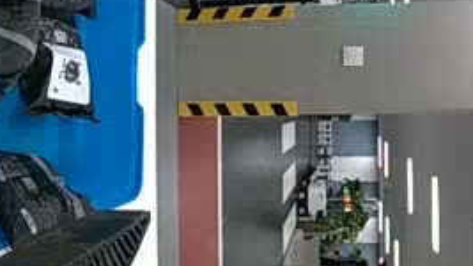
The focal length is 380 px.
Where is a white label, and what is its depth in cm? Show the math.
Position in the image: (66, 89)
Edges: (67, 48), (69, 101)
Span in the image = √((69 − 67)² + (101 − 48)²) = 53 px
True span ≈ 5.9 cm
Depth = focal length × true span ÷ span in the image = 380 × 5.9 ÷ 53 = 42.3 cm
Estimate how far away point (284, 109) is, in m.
2.405
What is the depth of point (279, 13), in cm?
245.6
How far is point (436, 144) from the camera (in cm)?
580.0
